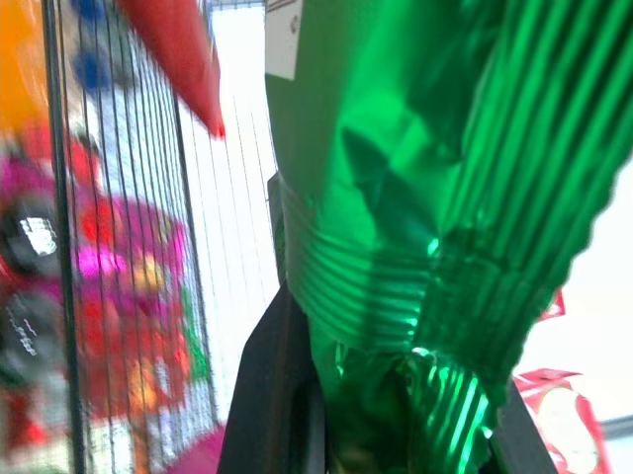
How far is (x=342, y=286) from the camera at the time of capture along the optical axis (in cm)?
5.6

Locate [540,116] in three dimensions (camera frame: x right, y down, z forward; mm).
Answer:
(26, -14, 45)

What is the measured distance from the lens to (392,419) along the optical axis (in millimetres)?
60

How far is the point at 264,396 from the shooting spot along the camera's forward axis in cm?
6.0

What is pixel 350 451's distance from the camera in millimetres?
64

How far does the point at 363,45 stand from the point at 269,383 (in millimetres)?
50

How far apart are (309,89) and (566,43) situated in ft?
0.095

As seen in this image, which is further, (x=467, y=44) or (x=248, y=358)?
(x=248, y=358)

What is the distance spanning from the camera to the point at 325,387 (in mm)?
62

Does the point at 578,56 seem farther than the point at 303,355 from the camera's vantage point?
No

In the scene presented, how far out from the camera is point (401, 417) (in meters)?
0.060

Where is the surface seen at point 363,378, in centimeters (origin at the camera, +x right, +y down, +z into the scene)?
(0.7, 2.1, 5.8)

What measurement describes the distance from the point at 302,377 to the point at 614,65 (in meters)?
0.057

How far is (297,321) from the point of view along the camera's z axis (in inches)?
2.62

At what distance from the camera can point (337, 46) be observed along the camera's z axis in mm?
45

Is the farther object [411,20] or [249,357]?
[249,357]

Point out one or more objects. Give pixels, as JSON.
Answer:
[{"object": "green foil", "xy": [425, 247]}]
